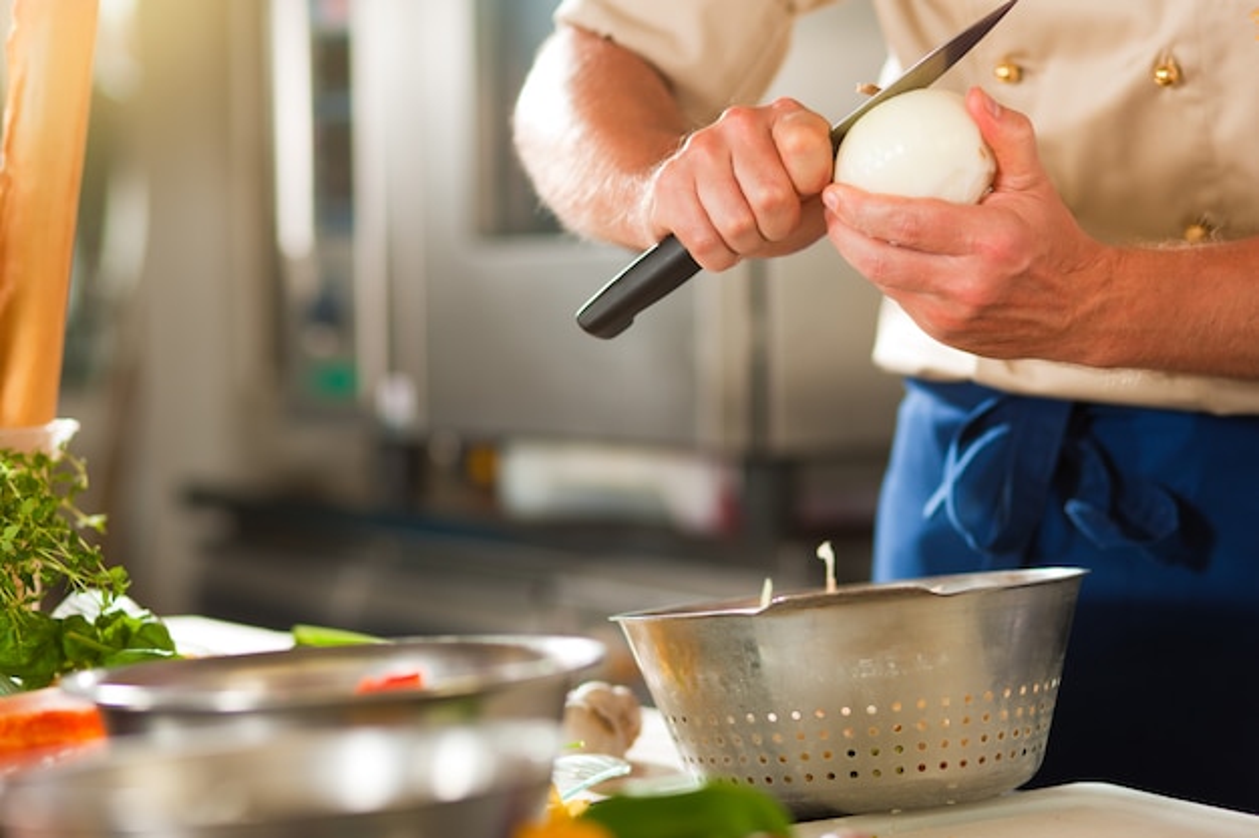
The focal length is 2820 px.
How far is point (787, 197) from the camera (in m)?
1.82
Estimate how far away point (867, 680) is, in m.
1.66
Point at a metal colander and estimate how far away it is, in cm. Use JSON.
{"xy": [863, 686], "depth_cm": 165.9}
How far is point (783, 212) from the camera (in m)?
1.83
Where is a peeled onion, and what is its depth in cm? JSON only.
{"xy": [918, 149], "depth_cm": 174.0}
